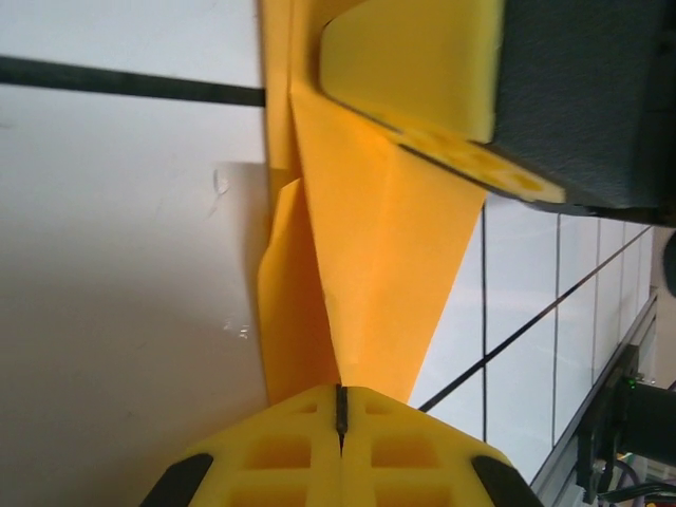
Quick one: gripper-relative move to the folded paper at column 370, row 264, all three components, in cm? Reply in plain English.
Answer: About 1 centimetre to the right, 2 centimetres up and 3 centimetres forward.
